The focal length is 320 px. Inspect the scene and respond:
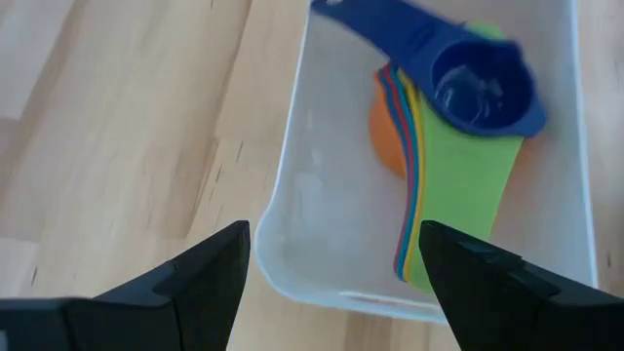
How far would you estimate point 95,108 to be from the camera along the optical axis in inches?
9.23

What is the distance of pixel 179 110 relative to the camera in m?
0.236

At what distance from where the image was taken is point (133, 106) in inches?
9.28

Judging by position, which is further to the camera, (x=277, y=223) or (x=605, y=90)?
(x=605, y=90)

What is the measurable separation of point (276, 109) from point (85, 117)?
142 millimetres

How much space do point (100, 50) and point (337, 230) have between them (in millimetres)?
233

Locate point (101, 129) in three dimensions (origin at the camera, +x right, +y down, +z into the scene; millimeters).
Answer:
(-153, -36, 230)

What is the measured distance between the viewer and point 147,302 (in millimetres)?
54

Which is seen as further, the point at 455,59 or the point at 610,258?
the point at 610,258

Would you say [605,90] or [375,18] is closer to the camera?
[375,18]

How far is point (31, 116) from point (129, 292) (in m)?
0.252

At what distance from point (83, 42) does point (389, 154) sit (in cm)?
25.5

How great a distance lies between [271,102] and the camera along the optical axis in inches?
9.41

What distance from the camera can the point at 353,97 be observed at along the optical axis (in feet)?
0.789

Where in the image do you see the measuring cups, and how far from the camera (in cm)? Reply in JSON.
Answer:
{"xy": [480, 90], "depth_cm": 16.8}

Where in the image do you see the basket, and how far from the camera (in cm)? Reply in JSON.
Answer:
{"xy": [312, 204], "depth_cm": 21.8}

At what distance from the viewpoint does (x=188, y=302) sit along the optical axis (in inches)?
2.45

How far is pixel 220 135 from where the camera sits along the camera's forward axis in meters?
0.231

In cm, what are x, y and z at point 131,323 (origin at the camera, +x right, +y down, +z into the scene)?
(-2.6, 2.1, 4.5)
